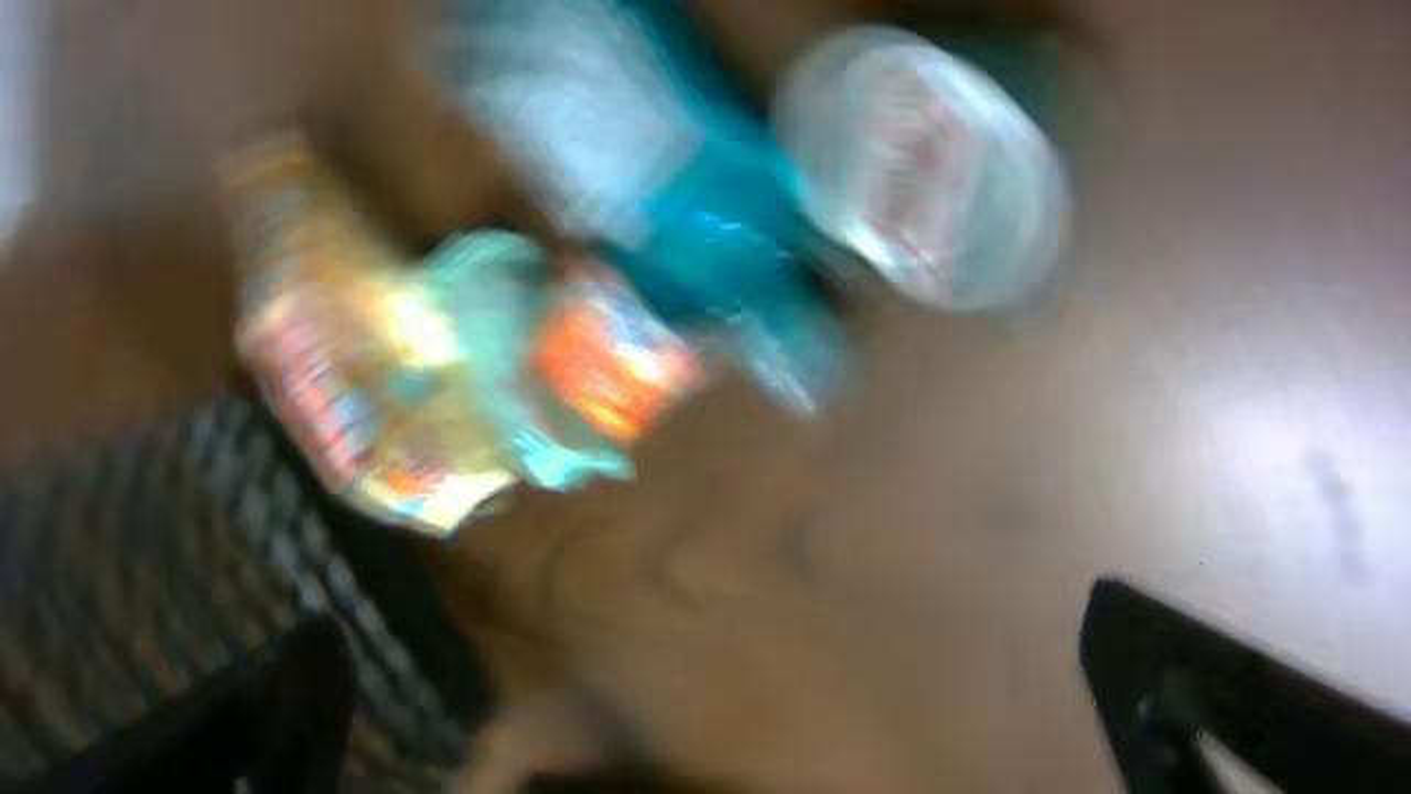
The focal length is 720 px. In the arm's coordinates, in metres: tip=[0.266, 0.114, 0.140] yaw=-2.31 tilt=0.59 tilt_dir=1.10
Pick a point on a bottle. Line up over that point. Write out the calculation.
Bottle: at (664, 177)
Where the gripper would land: (993, 275)
Offset right in the picture ~ -0.099 m
Offset up in the picture ~ 0.017 m
Picture right, in the arm's axes = (cos(yaw), sin(yaw)) = (cos(-2.31), sin(-2.31)) = (-0.674, -0.739)
Picture up, in the arm's axes = (-sin(yaw), cos(yaw)) = (0.739, -0.674)
Move = offset right * picture right + offset up * picture up = -0.099 * (-0.674, -0.739) + 0.017 * (0.739, -0.674) = (0.079, 0.062) m
New position = tip + move = (0.266, 0.114) + (0.079, 0.062) = (0.345, 0.176) m
Length of the move = sqrt(0.079**2 + 0.062**2) = 0.100 m
Already lined up (within 0.02 m)? 0.100 >= 0.02, so no
